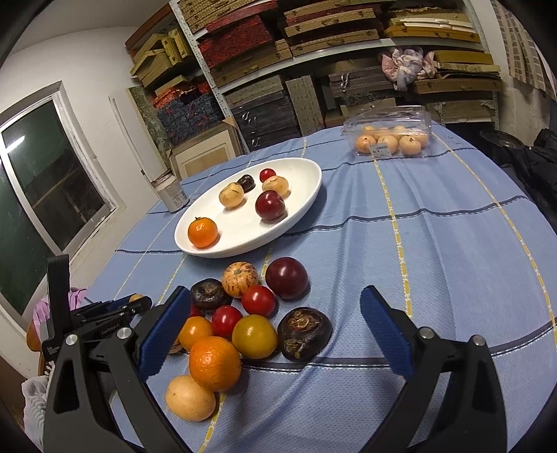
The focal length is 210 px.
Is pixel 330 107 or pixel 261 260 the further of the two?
pixel 330 107

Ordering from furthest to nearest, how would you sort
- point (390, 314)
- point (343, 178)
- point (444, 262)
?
point (343, 178) → point (444, 262) → point (390, 314)

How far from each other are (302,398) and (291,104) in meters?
1.406

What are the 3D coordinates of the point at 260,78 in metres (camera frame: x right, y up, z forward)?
(-0.093, 0.965, 1.120)

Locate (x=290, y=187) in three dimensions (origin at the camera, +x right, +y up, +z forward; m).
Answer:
(0.026, 0.070, 0.357)

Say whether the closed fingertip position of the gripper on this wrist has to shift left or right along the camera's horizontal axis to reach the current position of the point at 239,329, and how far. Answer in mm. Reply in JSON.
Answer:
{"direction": "left", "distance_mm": 30}

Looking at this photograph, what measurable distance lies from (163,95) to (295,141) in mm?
1461

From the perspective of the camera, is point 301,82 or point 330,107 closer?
point 301,82

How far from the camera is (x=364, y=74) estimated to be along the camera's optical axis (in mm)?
919

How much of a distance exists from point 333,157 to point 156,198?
1.486 metres

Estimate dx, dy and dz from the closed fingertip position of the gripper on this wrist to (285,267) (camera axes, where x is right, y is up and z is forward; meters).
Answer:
(0.008, 0.003, 0.061)

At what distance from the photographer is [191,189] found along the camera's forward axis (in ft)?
2.023

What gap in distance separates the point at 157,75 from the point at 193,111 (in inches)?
18.59

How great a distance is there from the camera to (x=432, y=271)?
155 mm

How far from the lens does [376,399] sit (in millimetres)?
101

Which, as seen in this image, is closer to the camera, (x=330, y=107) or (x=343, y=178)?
(x=343, y=178)

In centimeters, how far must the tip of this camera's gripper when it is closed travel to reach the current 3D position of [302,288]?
6.6

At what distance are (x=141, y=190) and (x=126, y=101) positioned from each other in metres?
0.751

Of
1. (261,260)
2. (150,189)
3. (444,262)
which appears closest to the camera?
(444,262)

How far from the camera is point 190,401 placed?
117 mm

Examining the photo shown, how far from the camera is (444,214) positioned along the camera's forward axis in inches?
7.62

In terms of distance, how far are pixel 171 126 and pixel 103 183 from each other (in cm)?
72.4

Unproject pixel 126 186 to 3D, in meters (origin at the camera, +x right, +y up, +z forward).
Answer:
(-1.066, 0.303, 1.240)

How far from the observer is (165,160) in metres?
1.526

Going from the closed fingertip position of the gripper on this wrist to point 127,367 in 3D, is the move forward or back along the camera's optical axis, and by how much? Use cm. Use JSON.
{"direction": "back", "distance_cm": 8.3}

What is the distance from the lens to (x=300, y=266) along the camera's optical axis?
0.194 m

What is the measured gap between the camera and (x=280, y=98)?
116.0cm
